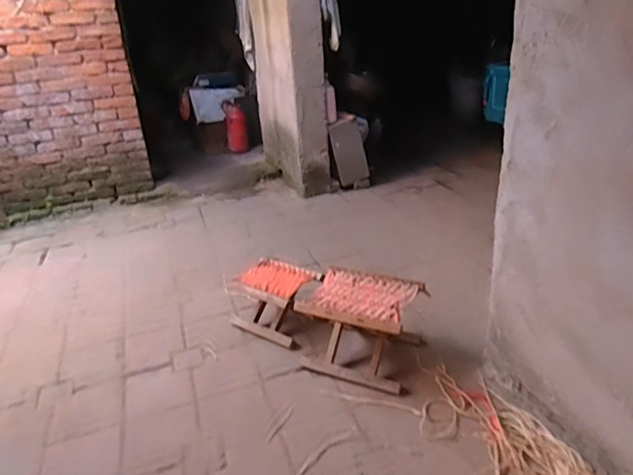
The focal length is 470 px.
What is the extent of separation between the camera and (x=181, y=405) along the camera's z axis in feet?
4.601

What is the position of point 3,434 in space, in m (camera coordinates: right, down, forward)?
(-0.917, 0.574, 1.355)

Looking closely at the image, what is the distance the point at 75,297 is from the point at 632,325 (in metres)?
1.978

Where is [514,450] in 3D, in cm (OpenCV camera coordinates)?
(49.2, 53.2, 120.7)

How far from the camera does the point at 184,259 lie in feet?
7.443

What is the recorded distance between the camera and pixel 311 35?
2603 millimetres

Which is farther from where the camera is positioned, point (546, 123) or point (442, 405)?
point (442, 405)

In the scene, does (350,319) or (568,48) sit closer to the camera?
(568,48)

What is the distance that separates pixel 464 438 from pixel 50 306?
66.16 inches

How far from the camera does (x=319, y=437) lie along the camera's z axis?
126.7 cm

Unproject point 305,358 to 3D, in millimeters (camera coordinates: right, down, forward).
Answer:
(-38, 393, 1542)

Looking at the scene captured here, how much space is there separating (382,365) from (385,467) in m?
0.350

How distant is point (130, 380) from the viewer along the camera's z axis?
1534 millimetres

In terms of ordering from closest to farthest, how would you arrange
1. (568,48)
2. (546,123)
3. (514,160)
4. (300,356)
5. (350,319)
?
(568,48) < (546,123) < (514,160) < (350,319) < (300,356)

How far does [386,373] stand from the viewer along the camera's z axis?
146.5cm

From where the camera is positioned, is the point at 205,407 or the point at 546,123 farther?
the point at 205,407

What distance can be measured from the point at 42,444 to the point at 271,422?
25.31 inches

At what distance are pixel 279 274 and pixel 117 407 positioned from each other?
2.185ft

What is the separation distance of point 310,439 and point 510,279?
2.215 feet

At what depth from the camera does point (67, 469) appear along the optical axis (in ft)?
4.009

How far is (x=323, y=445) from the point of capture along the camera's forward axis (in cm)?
124.5

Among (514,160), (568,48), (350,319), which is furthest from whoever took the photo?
(350,319)

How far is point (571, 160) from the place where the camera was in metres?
0.989
